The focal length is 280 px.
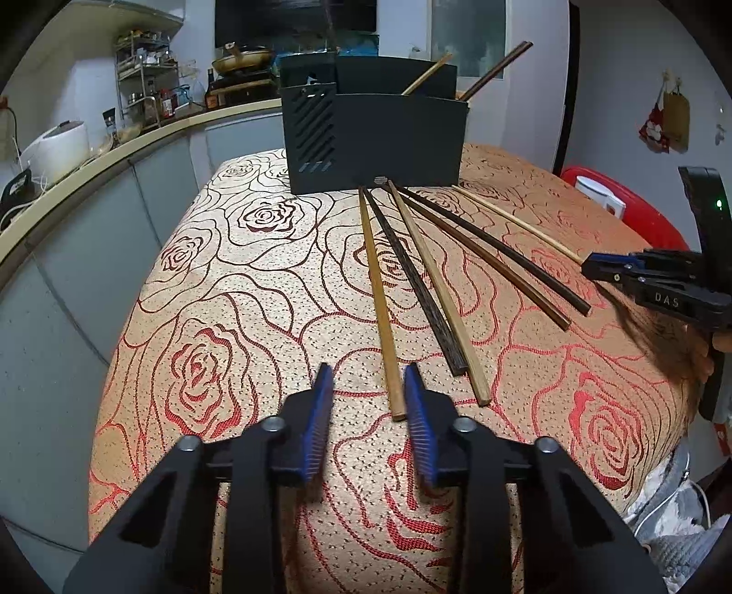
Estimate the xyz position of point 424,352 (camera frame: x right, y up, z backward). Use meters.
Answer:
(0.031, -0.026, -0.144)

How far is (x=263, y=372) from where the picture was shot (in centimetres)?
13.4

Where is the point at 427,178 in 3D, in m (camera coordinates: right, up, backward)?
(0.077, 0.153, -0.318)

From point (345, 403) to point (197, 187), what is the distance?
49.99 inches

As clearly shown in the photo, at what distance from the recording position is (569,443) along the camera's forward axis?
9.8cm

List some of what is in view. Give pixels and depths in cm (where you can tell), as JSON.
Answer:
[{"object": "kitchen counter", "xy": [94, 169]}, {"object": "black utensil holder", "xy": [373, 137], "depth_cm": 27.0}]

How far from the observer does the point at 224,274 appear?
19.3 centimetres

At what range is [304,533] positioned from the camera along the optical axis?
0.079m

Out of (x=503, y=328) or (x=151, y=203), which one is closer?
(x=503, y=328)

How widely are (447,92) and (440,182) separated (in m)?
0.126

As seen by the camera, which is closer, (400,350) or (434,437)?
(434,437)

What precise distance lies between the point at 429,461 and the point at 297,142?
0.302 metres

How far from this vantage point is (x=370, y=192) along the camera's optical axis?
0.996ft

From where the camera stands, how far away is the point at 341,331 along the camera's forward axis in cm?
15.4

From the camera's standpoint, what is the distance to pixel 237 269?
0.198 m

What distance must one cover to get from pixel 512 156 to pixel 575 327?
55.9 centimetres

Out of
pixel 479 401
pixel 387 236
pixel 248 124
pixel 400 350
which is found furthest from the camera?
pixel 248 124

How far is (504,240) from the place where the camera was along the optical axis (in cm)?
23.2
